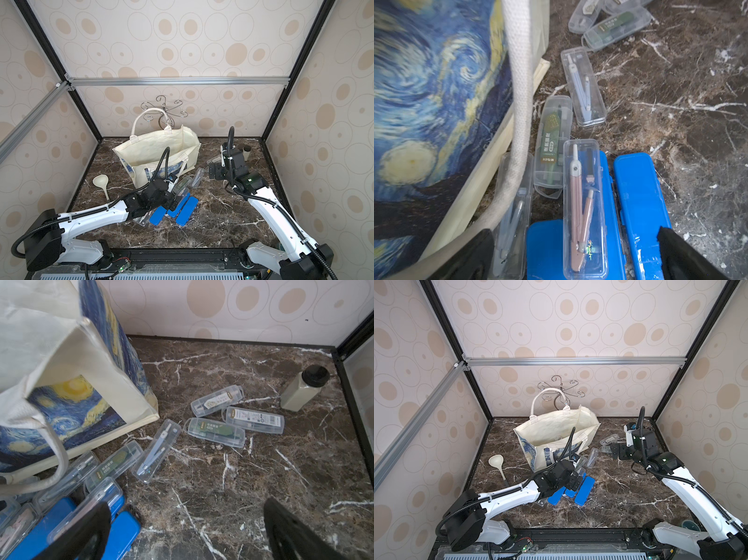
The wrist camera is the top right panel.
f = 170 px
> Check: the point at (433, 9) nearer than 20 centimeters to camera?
Yes.
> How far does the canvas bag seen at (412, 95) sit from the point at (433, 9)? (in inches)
2.1 inches.
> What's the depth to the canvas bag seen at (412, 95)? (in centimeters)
11.9 centimeters.
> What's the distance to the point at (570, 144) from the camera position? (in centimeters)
22.2 centimeters.
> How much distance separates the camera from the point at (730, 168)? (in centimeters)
20.9 centimeters.
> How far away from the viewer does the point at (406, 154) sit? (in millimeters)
121 millimeters.
